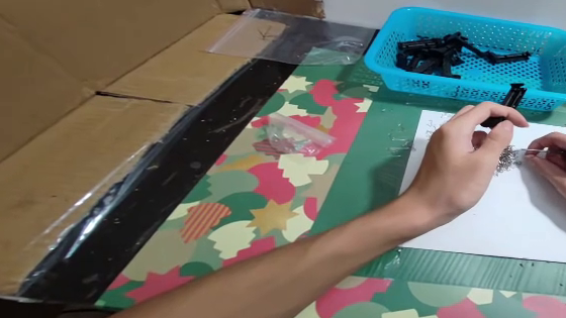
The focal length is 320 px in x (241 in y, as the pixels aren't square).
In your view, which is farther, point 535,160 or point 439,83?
point 439,83

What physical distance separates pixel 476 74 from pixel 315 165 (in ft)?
0.900

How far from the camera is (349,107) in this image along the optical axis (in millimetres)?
407

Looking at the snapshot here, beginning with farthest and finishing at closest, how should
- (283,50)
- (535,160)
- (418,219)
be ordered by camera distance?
(283,50)
(535,160)
(418,219)

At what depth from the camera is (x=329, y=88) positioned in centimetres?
43.4

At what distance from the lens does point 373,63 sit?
378 millimetres

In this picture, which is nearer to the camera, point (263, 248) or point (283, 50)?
point (263, 248)

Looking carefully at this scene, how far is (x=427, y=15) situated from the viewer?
441 mm

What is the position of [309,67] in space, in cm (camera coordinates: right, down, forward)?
(2.4, -16.2, 46.5)

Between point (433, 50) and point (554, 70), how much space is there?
0.194 meters

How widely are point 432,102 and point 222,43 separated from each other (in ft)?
1.000

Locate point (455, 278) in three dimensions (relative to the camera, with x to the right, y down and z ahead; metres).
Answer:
(0.132, 0.138, 0.266)

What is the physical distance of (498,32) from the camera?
0.390 m

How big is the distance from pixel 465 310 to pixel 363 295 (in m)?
0.082

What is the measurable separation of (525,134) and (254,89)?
34.5cm

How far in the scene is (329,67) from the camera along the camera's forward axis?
1.497 feet

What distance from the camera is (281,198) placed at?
0.355 metres

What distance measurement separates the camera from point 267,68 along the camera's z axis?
18.88 inches

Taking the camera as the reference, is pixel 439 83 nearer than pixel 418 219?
No

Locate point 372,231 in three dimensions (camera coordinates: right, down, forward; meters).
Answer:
(0.058, 0.070, 0.247)

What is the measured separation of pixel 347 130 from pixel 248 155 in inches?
3.97

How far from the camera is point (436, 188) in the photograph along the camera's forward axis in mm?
237

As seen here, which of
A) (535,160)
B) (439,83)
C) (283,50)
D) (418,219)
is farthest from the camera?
(283,50)
